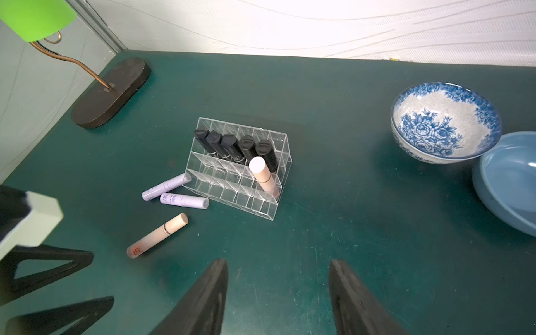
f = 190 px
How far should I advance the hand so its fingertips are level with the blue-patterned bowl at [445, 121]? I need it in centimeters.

Roughly 21.3 cm ahead of the tips.

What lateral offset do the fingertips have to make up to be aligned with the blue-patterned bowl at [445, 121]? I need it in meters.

Close to 0.251 m right.

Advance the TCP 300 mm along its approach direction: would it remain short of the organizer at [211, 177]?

Nope

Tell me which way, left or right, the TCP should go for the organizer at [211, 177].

Left, judging by the image.

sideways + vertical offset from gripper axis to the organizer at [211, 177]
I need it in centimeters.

Move 11.0 cm left and 7.6 cm down.

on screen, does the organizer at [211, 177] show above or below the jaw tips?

In the image, the organizer at [211, 177] is above the jaw tips.

